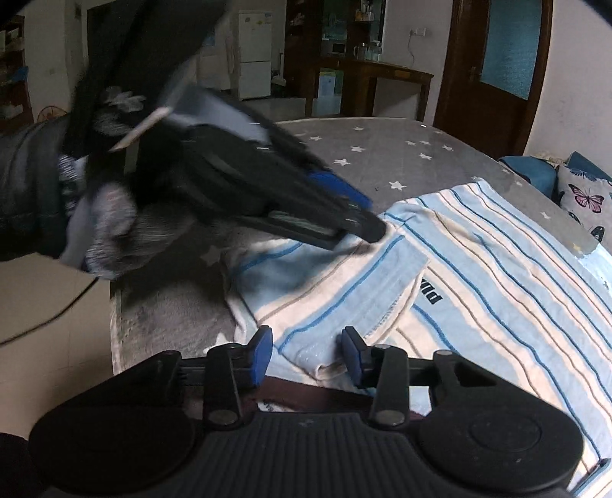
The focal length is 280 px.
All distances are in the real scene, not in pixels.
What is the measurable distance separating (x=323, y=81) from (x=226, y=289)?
450.8 centimetres

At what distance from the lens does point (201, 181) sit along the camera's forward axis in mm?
100

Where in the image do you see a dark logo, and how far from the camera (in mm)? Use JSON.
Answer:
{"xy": [432, 295], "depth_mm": 201}

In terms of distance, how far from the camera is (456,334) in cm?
17.6

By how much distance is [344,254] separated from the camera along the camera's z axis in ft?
0.734

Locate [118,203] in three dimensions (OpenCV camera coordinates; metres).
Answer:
(-0.081, -0.027, 0.102)

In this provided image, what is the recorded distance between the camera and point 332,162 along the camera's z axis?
37.9cm

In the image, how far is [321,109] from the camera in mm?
3240

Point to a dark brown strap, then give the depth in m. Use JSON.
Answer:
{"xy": [314, 398], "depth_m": 0.139}

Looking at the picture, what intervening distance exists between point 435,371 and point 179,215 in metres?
0.131

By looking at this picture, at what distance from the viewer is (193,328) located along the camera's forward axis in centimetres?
17.8

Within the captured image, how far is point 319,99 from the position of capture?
364.6 centimetres

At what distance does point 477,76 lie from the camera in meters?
1.684

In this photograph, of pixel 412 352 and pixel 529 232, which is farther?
pixel 529 232

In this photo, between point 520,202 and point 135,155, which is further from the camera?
point 520,202

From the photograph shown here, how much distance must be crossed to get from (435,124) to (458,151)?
6.615ft

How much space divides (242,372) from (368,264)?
15.0 cm

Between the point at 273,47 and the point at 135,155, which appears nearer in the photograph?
the point at 135,155

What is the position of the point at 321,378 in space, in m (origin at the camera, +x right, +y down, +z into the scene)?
(0.009, 0.063, 0.150)
